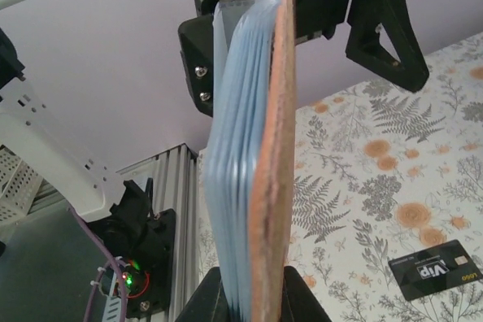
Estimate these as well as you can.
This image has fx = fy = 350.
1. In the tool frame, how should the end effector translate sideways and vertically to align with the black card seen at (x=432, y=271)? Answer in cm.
20.0 centimetres right / 21.3 centimetres down.
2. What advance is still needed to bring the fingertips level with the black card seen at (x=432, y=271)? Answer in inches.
Roughly 9.4 inches.
